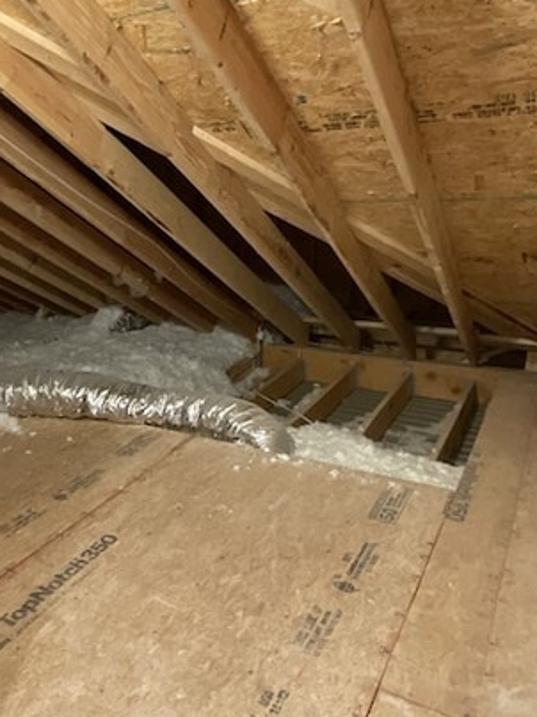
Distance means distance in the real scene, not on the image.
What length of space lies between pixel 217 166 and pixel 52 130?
2.03 ft

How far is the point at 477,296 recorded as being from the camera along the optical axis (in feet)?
10.4

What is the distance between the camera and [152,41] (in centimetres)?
167

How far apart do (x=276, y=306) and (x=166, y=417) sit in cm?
130

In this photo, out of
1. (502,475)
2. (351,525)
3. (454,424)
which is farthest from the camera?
(454,424)

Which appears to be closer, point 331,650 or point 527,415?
point 331,650

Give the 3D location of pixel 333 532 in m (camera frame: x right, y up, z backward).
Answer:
(0.19, -0.58, -2.09)

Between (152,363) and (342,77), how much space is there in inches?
89.8

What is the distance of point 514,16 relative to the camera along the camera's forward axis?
1.48 meters

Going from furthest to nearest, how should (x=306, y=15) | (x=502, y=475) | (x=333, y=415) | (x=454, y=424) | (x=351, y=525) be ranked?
(x=333, y=415) > (x=454, y=424) > (x=502, y=475) > (x=351, y=525) > (x=306, y=15)

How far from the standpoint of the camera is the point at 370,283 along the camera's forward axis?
3.10m

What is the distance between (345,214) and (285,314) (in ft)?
4.83

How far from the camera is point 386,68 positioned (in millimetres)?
1579

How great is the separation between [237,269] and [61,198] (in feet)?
3.40

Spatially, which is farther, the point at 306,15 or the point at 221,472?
the point at 221,472

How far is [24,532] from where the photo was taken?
2.02 metres

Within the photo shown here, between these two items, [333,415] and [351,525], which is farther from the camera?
[333,415]

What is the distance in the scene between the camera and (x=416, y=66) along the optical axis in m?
1.68

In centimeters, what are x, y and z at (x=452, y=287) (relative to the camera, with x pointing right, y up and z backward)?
(79, 33, -287)

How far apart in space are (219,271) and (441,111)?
5.11 ft

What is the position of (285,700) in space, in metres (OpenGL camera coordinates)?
(0.02, -0.80, -1.45)

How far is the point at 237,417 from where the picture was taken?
2.70 m

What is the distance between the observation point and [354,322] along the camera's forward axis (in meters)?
3.97
